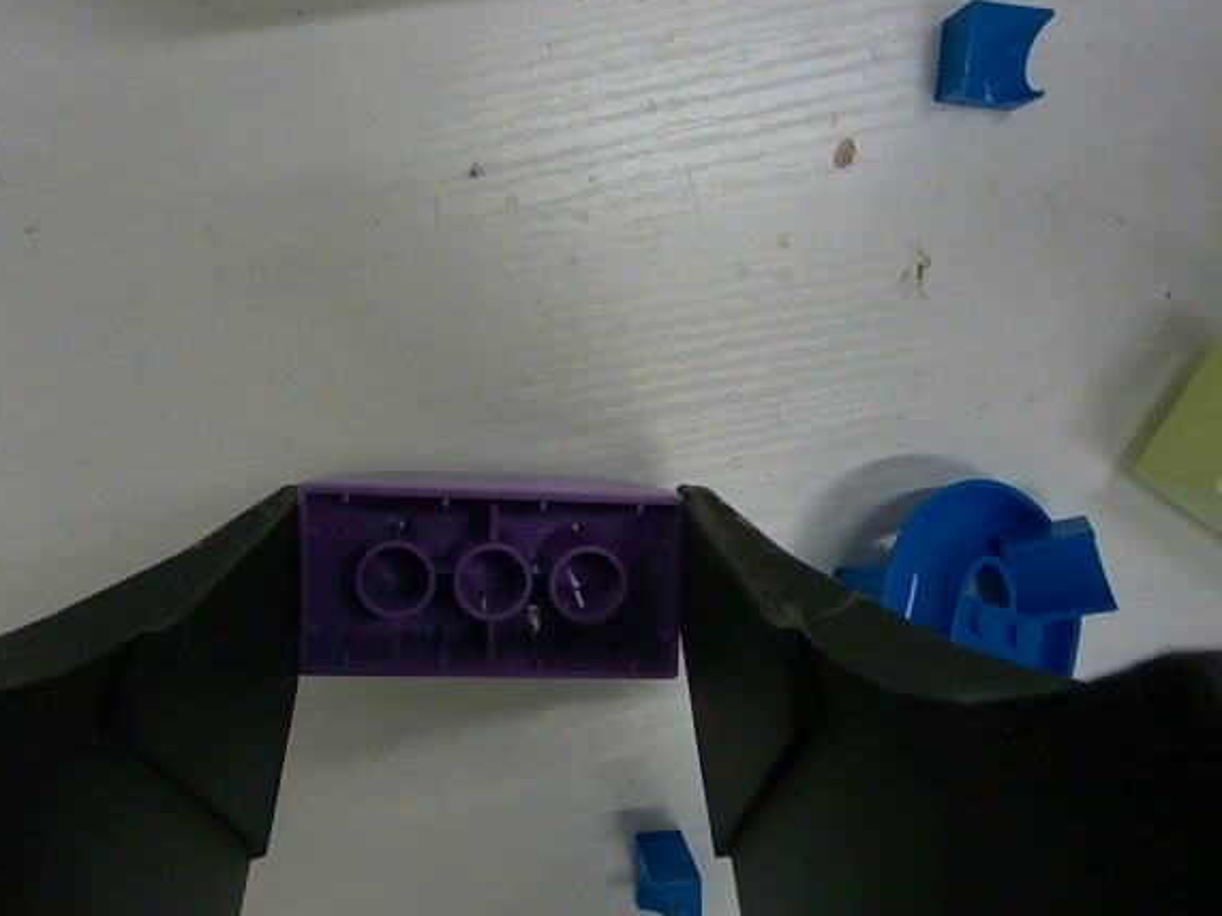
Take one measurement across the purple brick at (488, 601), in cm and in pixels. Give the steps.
True span: about 3.1 cm
Edge pixels: (487, 674), (490, 477)
Apparent span = sqrt((490 - 487)^2 + (674 - 477)^2) = 197 px
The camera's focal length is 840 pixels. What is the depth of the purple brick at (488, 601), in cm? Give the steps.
Depth = focal length * true span / apparent span = 840 * 3.1 / 197 = 13.2 cm
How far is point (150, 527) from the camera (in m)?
0.155
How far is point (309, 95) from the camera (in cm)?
15.1
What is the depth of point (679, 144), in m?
0.156
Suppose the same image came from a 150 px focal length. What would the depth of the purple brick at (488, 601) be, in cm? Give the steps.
Depth = focal length * true span / apparent span = 150 * 3.1 / 197 = 2.4 cm
